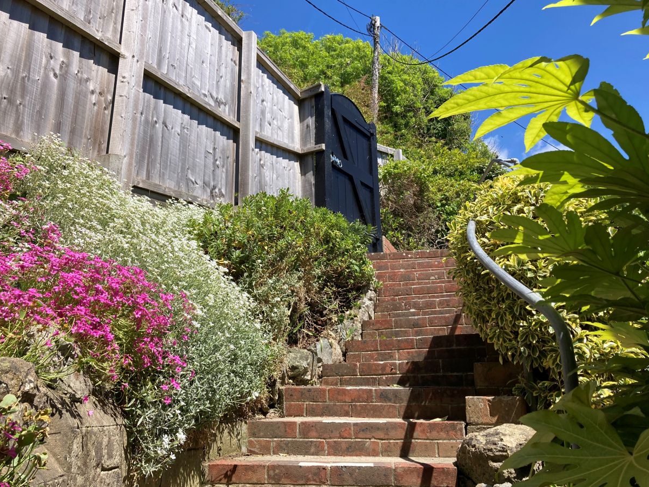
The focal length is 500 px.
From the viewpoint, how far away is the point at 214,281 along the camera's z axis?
12.8ft

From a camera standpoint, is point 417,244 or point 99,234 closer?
point 99,234

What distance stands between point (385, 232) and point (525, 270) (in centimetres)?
969

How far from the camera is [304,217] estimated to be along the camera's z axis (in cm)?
556

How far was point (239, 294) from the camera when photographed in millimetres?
4157

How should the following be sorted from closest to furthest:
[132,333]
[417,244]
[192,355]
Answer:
[132,333] → [192,355] → [417,244]

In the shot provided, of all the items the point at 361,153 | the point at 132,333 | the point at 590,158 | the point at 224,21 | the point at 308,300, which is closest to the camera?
the point at 590,158

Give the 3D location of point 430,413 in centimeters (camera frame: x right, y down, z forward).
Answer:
(87, 139, 409)

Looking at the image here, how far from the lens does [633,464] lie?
20.1 inches

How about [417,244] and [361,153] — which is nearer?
[361,153]

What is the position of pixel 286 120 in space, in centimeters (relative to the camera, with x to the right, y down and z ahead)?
(-60, -193, 782)

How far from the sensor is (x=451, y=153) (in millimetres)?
14717

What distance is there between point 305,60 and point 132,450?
75.2 ft

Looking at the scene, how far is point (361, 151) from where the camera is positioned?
9476 millimetres

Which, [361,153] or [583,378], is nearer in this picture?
[583,378]

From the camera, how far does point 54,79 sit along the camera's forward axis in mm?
4173

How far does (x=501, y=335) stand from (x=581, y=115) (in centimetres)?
295

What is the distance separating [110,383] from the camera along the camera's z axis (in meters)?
2.56

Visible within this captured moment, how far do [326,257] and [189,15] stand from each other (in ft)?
10.9

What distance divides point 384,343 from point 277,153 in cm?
348

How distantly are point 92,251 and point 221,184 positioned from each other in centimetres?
323

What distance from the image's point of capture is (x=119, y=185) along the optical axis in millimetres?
4229

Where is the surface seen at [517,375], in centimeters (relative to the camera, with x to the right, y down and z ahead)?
(143, 97, 370)
